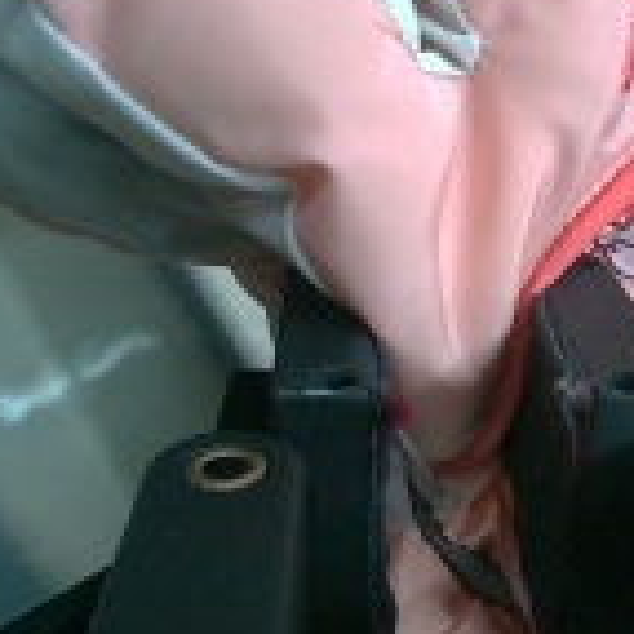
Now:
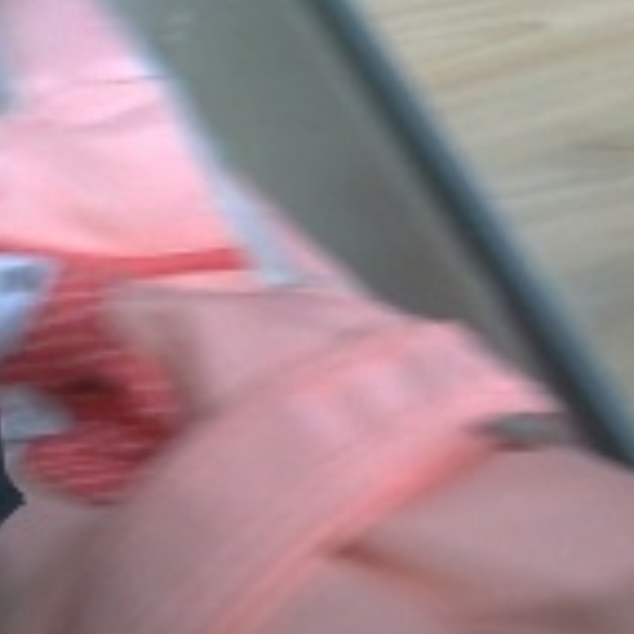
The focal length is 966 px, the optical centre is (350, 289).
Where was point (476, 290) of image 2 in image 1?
hidden
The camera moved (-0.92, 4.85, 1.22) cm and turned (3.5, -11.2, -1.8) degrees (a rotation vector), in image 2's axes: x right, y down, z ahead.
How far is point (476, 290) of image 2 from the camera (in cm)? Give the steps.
Same point in image 1: hidden, so can't triangulate
Depth ≈ 19.9 cm
